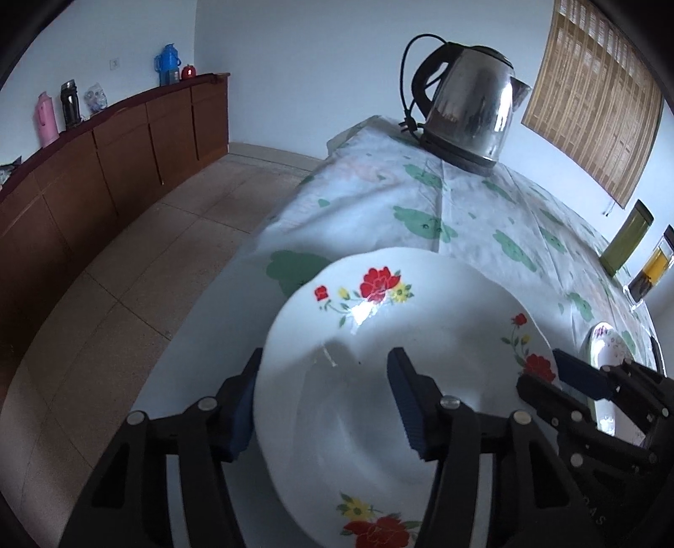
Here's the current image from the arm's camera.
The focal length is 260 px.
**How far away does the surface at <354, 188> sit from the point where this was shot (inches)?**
9.8 in or so.

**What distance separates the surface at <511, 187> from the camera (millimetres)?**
The surface at <511, 187> sits about 380 mm away.

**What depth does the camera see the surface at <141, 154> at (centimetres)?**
It's 112.9 cm away.

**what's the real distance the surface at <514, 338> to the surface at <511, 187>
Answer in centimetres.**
~41.0 cm

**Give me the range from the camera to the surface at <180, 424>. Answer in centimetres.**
I'd say 6.4 cm.

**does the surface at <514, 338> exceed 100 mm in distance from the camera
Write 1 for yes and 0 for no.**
1

